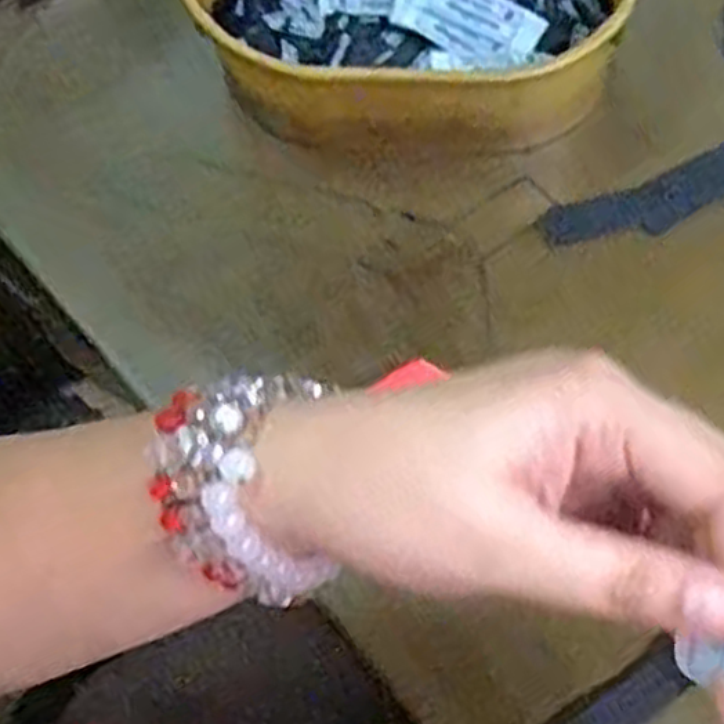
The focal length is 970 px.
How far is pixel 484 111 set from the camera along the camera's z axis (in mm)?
420

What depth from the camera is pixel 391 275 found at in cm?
44.1

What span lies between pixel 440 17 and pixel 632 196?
11.3cm

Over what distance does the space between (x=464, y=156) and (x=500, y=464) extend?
0.832ft

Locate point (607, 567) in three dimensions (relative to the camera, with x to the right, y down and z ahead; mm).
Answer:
(53, 44, 203)

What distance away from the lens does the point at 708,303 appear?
403mm

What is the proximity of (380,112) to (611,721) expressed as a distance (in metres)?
0.256

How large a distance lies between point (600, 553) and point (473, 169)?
10.62 inches

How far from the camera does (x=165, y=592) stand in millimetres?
268

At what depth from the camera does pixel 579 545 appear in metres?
0.205

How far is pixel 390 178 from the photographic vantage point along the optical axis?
0.441m

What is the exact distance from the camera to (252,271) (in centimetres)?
47.7

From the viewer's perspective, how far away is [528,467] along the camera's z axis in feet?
0.694

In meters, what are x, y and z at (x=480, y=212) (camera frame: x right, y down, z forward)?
(0.053, -0.064, 0.438)

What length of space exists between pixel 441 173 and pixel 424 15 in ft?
0.224

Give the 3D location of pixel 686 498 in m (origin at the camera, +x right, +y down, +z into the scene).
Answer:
(0.071, 0.029, 0.204)

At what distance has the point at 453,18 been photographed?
44.9 centimetres

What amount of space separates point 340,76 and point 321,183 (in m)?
0.058
